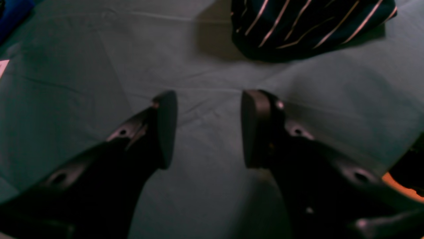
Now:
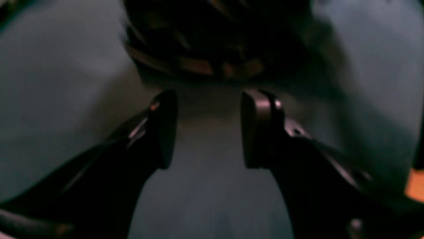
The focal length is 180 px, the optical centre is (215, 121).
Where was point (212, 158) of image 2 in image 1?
[294, 63]
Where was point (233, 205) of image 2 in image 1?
[303, 90]
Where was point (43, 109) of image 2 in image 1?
[190, 12]
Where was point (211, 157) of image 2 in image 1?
[294, 62]
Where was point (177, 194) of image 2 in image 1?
[268, 75]
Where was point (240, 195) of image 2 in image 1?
[309, 87]
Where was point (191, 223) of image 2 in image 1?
[274, 91]
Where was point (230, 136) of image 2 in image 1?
[310, 54]
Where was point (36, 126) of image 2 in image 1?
[185, 20]
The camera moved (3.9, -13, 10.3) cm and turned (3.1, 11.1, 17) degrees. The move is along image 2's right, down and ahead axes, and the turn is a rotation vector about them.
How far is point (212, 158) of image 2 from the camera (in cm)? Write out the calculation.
Same point in image 1: (294, 63)
Lens distortion: small
Without the rotation = (294, 63) rotated by (-3.1, -11.1, -17) degrees = (238, 62)
Disparity in y = 62 - 158 = -96 px
Pixels from centre = 62 - 121 = -59 px
Depth = (focal length * move down - pixels from centre * move ahead) / disparity = (180 * (-13) - (-59) * 10.3) / (-96) = (-2340 - (-607.7)) / (-96) = -1732.3 / (-96) = 18.0 cm
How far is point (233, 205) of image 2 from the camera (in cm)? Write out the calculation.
Same point in image 1: (303, 90)
Lens distortion: small
Without the rotation = (303, 90) rotated by (-3.1, -11.1, -17) degrees = (253, 84)
Disparity in y = 84 - 205 = -121 px
Pixels from centre = 84 - 121 = -37 px
Depth = (focal length * move down - pixels from centre * move ahead) / disparity = (180 * (-13) - (-37) * 10.3) / (-121) = (-2340 - (-381.1)) / (-121) = -1958.9 / (-121) = 16.2 cm
